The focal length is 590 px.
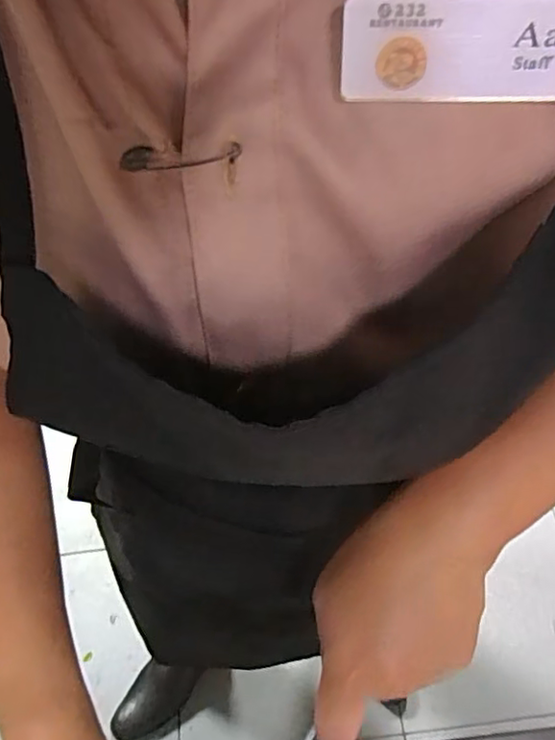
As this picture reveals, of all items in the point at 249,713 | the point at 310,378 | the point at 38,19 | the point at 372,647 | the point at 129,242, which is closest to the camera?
the point at 38,19

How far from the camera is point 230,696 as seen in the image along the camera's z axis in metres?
1.13

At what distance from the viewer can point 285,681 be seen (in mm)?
1134

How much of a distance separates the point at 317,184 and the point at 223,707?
3.866 feet

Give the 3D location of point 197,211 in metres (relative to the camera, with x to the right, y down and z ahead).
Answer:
(-0.024, -0.048, 0.178)

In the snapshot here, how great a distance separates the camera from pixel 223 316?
19.4 cm

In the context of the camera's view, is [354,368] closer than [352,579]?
Yes

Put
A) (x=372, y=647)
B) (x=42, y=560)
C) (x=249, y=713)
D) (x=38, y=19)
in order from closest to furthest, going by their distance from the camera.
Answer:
(x=38, y=19) < (x=372, y=647) < (x=42, y=560) < (x=249, y=713)

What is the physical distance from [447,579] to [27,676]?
21.9cm

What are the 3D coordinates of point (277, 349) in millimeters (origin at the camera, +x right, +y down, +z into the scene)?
(0, -7, 202)

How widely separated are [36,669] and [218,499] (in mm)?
125

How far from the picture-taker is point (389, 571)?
280 mm

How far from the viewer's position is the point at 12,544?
310 millimetres

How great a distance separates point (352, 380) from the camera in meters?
0.23

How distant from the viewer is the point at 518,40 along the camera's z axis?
149 millimetres

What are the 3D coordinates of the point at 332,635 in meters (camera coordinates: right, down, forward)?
(0.027, 0.131, 0.291)

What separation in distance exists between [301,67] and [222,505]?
0.24 metres

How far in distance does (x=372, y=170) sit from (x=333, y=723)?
0.25 meters

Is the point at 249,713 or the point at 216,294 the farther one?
the point at 249,713

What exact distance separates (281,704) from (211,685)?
14.2 centimetres

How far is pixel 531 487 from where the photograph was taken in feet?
0.90

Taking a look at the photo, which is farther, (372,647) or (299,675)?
(299,675)

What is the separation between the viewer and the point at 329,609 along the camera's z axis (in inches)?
11.60
